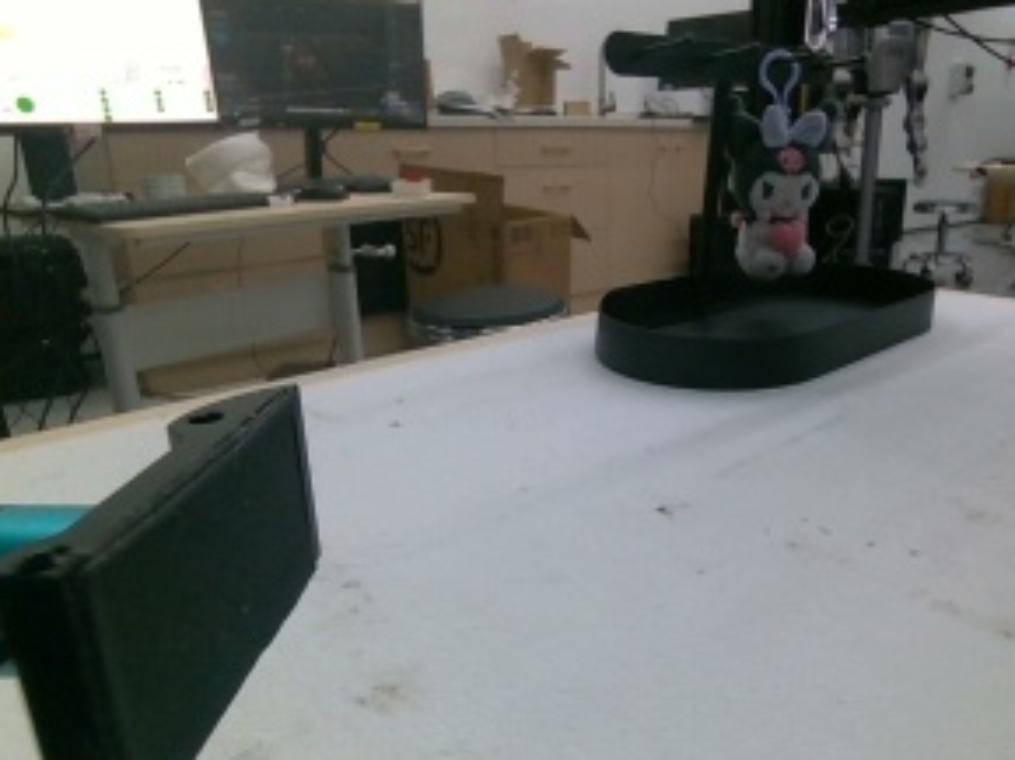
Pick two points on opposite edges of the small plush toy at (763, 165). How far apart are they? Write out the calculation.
Real size ≈ 6.1 cm
Edges: (731, 161), (818, 172)
Size in pixels = √((818 − 731)² + (172 − 161)²) = 88 px
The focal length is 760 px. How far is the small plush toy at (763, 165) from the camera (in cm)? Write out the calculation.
Distance from the camera = focal length × real size / size in pixels = 760 × 6.1 / 88 = 52.7 cm
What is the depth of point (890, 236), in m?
3.760
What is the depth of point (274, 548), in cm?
8.6
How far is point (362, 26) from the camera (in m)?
1.885
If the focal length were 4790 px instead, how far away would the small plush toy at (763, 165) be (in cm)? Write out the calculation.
Distance from the camera = focal length × real size / size in pixels = 4790 × 6.1 / 88 = 332.0 cm
